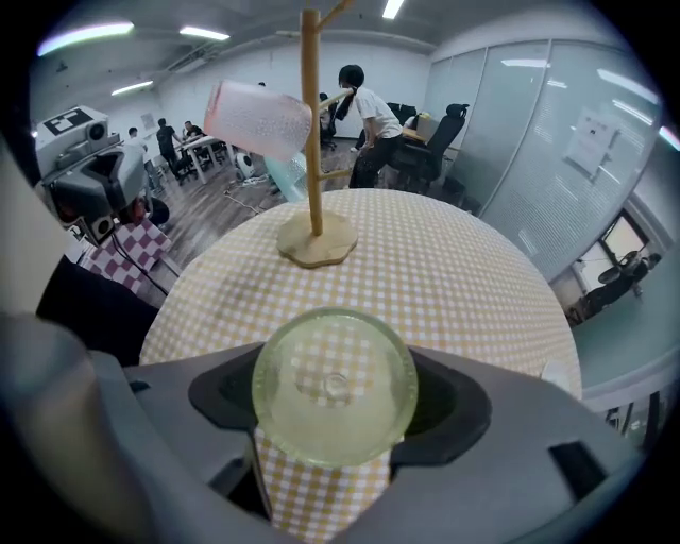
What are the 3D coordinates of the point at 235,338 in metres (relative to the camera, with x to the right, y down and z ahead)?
(-0.145, 0.101, 0.196)

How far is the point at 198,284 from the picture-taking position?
0.242 meters

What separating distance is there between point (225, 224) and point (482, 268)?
6.660 ft

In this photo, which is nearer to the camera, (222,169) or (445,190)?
(445,190)

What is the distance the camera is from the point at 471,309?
0.229 m

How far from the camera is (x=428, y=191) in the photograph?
2106mm

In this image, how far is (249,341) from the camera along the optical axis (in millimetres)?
195

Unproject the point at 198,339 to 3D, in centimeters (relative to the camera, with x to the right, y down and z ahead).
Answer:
(-21.1, 11.0, 18.6)

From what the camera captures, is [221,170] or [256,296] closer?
[256,296]

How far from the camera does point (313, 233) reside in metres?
0.305

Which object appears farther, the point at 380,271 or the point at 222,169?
the point at 222,169

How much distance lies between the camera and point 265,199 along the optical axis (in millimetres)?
1805

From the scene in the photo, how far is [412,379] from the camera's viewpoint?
6.1 centimetres

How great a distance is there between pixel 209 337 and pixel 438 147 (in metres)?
1.957

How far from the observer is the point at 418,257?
0.296m

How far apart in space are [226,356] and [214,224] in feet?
6.736

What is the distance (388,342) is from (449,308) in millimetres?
230
